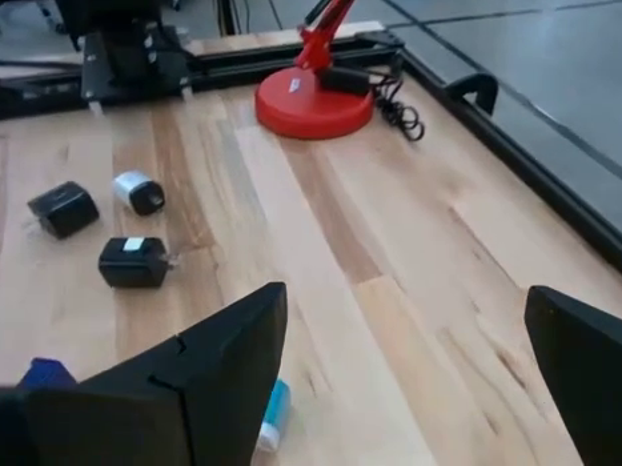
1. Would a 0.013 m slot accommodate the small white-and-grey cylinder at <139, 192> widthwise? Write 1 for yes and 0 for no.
0
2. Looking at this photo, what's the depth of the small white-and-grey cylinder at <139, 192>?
Approximately 15.2 in.
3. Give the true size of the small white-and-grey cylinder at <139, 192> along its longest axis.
Approximately 2.0 in.
